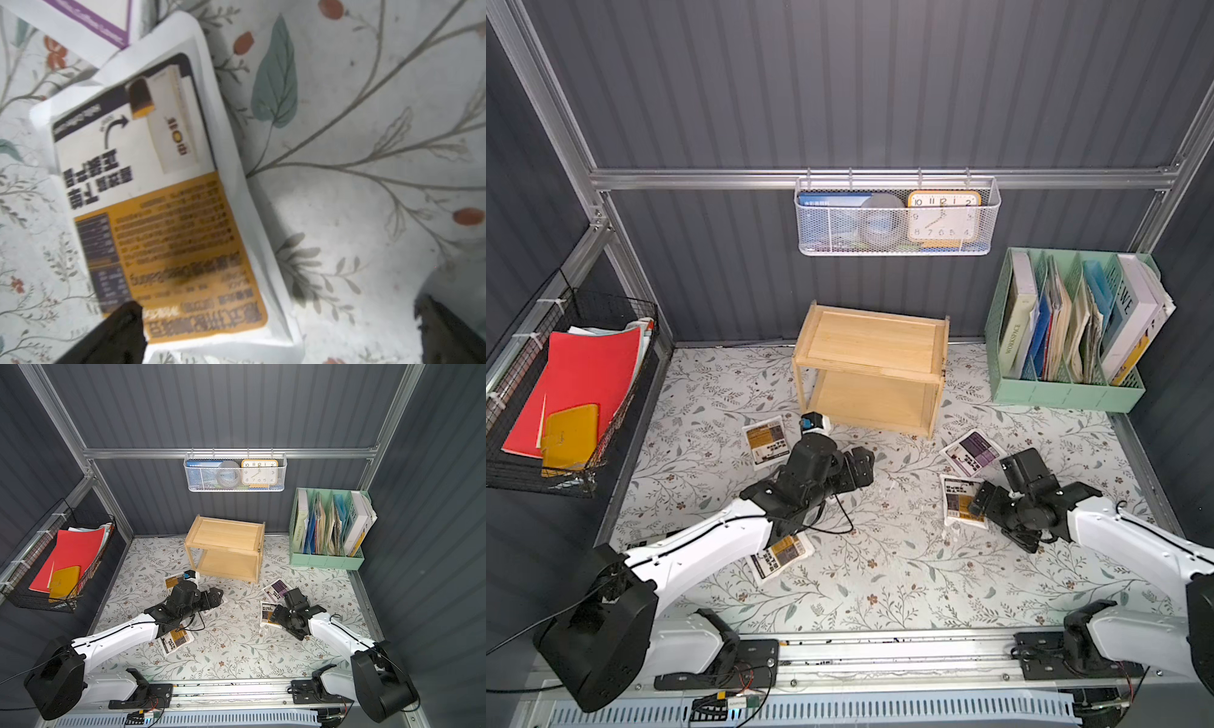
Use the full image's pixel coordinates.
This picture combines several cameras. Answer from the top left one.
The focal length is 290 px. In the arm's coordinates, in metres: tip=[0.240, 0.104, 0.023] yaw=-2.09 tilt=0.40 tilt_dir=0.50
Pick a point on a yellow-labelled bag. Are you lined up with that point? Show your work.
Yellow-labelled bag: pixel (162, 213)
Going straight down, the gripper lands at: (306, 274)
Error right in the picture ≈ -0.052 m
Error up in the picture ≈ 0.024 m
Picture right, in the arm's axes = (cos(yaw), sin(yaw)) = (cos(-2.09), sin(-2.09)) = (-0.496, -0.868)
Picture up, in the arm's axes = (-sin(yaw), cos(yaw)) = (0.868, -0.496)
Move = error right · picture right + error up · picture up = -0.052 · (-0.496, -0.868) + 0.024 · (0.868, -0.496) = (0.047, 0.033) m
Goal = tip + move = (0.240, 0.104) + (0.047, 0.033) = (0.287, 0.137) m
Distance to move = √(0.047² + 0.033²) = 0.057 m
Lined up (within 0.02 m)? 0.057 ≥ 0.02, so no
